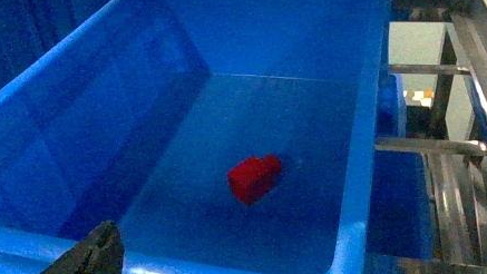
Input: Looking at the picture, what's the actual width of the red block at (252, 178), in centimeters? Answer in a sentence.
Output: The real-world width of the red block at (252, 178) is close to 4.2 cm.
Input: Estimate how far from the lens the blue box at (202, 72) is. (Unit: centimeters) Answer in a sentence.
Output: From the viewpoint of this photo, the blue box at (202, 72) is 69.2 cm away.
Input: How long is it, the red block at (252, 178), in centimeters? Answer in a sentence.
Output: Based on the photo, the length of the red block at (252, 178) is estimated at 6.1 cm.
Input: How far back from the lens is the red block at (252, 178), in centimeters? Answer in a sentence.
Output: The depth of the red block at (252, 178) is 46.9 cm.
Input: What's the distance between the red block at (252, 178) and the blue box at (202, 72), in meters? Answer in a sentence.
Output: Measured point to point, the red block at (252, 178) and the blue box at (202, 72) are 0.271 m apart.
